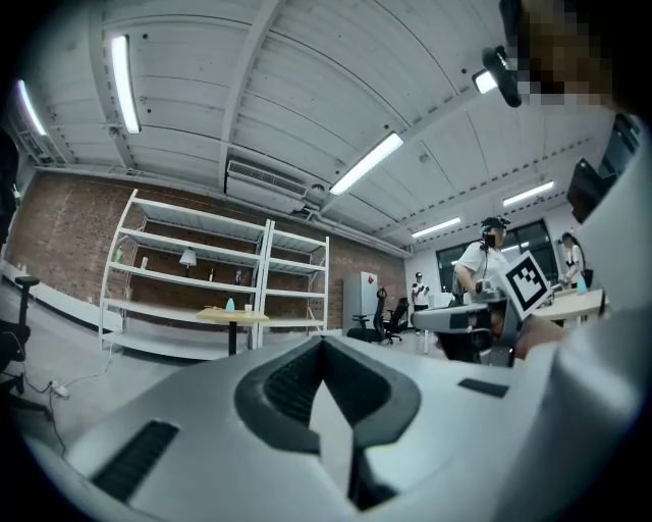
[INFO] 3D dist point (287,267) to point (307,258) (m): 0.67
[INFO] extra camera distance point (396,336) compared to point (452,164) (m): 1.46
[INFO] depth to point (307,258) (m): 3.01
[INFO] far object point (287,267) vs point (421,263): point (421,263)
[INFO] sensor-to-point (271,208) distance (m): 2.69
